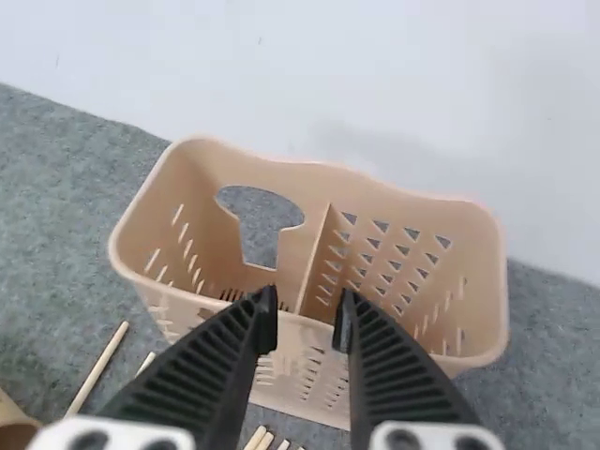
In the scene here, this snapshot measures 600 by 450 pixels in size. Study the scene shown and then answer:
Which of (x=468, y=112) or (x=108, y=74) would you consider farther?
(x=108, y=74)

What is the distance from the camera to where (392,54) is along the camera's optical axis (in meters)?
0.24

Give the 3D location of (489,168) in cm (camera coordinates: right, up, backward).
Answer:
(13.1, 3.6, -28.9)

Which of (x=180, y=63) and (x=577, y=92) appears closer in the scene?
(x=577, y=92)

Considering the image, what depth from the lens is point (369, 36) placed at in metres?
0.24

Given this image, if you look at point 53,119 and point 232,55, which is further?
point 53,119

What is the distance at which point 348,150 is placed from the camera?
1.050 feet

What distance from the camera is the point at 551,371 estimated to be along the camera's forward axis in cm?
29.1

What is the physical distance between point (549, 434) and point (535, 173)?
0.17 metres

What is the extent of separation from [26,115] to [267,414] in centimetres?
34.5

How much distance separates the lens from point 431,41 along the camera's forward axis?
9.04 inches

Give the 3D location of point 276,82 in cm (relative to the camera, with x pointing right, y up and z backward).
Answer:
(-1.4, 9.6, -29.3)

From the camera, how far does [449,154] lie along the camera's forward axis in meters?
0.29

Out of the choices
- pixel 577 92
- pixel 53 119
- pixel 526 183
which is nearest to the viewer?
pixel 577 92

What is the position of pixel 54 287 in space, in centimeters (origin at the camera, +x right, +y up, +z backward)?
(-17.5, -4.8, -31.1)

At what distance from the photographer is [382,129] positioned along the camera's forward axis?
29.4cm

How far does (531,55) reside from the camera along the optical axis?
0.22 m

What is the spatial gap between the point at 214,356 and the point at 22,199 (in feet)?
1.09

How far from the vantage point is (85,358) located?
0.935ft

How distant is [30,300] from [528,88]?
1.146 feet

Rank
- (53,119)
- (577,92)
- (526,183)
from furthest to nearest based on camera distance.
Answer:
(53,119) > (526,183) > (577,92)

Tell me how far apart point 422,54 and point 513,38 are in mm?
46

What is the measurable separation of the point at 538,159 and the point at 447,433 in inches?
9.71
